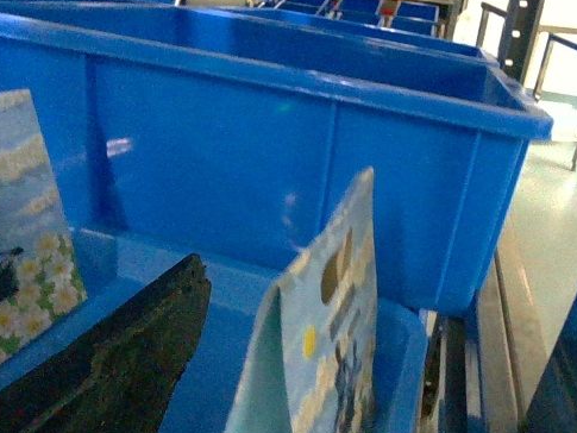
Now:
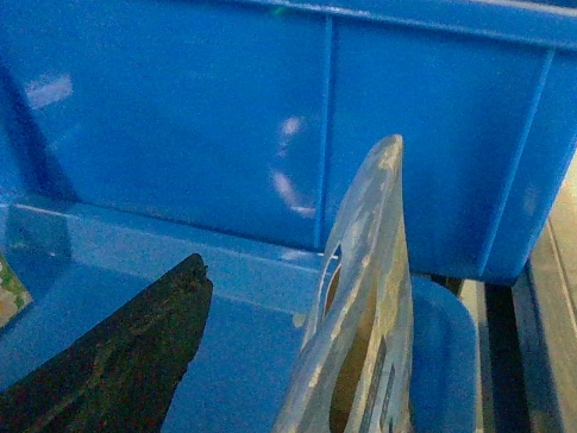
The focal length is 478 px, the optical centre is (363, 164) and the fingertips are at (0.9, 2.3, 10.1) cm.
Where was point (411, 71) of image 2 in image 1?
[389, 143]
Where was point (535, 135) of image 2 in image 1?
[474, 191]
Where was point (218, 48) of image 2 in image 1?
[250, 118]
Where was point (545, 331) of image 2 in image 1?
[482, 343]
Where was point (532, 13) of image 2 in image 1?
[468, 107]
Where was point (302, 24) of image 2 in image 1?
[313, 105]
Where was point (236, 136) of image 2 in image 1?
[259, 182]
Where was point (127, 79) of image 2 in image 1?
[181, 136]
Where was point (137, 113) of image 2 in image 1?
[186, 161]
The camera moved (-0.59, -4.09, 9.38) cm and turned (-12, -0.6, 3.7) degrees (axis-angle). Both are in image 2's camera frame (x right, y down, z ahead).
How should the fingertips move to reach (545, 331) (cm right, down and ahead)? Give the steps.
In image 1: (482, 343)
Lens distortion: small
With the camera's turn undone = (482, 343) rotated by (12, 0.6, -3.7) degrees = (489, 228)
Parallax in y = 228 - 331 = -103 px
Pixels from centre = 228 - 164 = 64 px
Depth = (focal length × move down - pixels from centre × move ahead) / parallax = (478 × (-4.09) - 64 × 9.38) / (-103) = (-1955.02 - 600.32) / (-103) = -2555.34 / (-103) = 24.8 cm
Right of the camera = (x - centre x) × depth / focal length = (545 - 363) × 24.8 / 478 = 9.4 cm
Down from the camera = (y - centre y) × depth / focal length = (331 - 164) × 24.8 / 478 = 8.7 cm
From the fingertips = (right, down, depth) - fingertips = (9.4, 8.7, 24.8) - (0.9, 2.3, 10.1) = (8.5, 6.4, 14.7) cm
Between the fingers? no
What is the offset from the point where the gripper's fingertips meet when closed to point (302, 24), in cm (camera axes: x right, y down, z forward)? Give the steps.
In image 1: (313, 105)
Lens distortion: small
With the camera's turn undone = (313, 105) rotated by (12, 0.6, -3.7) degrees = (309, 3)
Parallax in y = 3 - 24 = -21 px
Pixels from centre = 3 - 164 = -161 px
Depth = (focal length × move down - pixels from centre × move ahead) / parallax = (478 × (-4.09) - (-161) × 9.38) / (-21) = (-1955.02 - (-1510.18)) / (-21) = -444.84 / (-21) = 21.2 cm
Right of the camera = (x - centre x) × depth / focal length = (302 - 363) × 21.2 / 478 = -2.7 cm
Down from the camera = (y - centre y) × depth / focal length = (24 - 164) × 21.2 / 478 = -6.2 cm
From the fingertips = (right, down, depth) - fingertips = (-2.7, -6.2, 21.2) - (0.9, 2.3, 10.1) = (-3.6, -8.5, 11.1) cm
Between the fingers? no
